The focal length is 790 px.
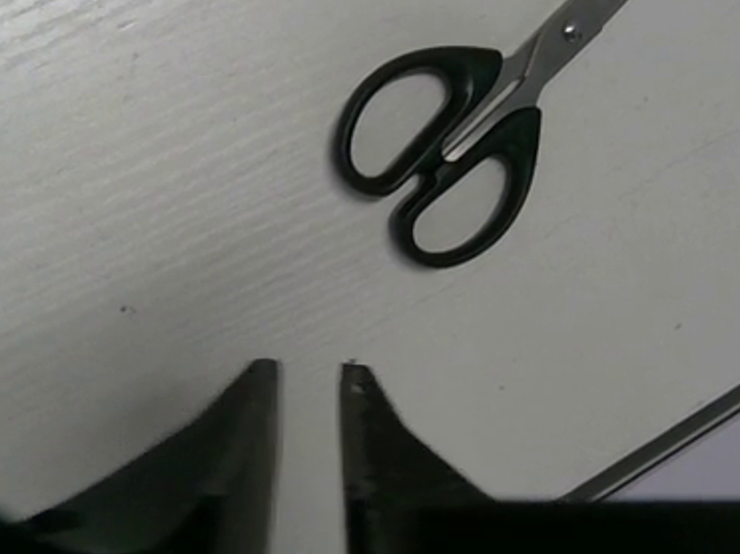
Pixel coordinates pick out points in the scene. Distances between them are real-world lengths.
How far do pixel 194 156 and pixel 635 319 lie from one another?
163 mm

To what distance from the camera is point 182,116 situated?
21.4 centimetres

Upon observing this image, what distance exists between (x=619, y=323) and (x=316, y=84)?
13.6 centimetres

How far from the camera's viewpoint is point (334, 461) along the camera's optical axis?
249 millimetres

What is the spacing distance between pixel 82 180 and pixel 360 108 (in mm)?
79

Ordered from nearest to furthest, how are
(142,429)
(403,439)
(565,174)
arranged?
1. (403,439)
2. (142,429)
3. (565,174)

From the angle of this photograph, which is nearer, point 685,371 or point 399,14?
point 399,14

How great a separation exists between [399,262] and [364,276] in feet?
0.04

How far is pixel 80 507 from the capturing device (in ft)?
0.26

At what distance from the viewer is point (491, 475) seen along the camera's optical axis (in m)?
0.27

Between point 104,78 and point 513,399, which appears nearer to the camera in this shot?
point 104,78

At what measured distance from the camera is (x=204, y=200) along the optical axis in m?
0.22

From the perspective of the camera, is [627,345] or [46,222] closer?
[46,222]

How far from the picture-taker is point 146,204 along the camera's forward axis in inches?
8.44

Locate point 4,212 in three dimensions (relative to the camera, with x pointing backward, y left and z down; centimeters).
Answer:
(-20.2, 9.6, -1.7)

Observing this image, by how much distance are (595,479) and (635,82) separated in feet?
0.46

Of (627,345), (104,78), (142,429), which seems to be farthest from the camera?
(627,345)

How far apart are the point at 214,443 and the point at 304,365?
13.9cm

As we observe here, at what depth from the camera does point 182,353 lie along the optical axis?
22.5 cm

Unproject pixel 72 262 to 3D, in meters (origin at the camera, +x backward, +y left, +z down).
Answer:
(-0.210, 0.081, -0.004)

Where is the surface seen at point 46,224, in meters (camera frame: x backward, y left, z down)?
(-0.206, 0.087, -0.014)

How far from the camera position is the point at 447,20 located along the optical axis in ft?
0.77

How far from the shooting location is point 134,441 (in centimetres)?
22.5
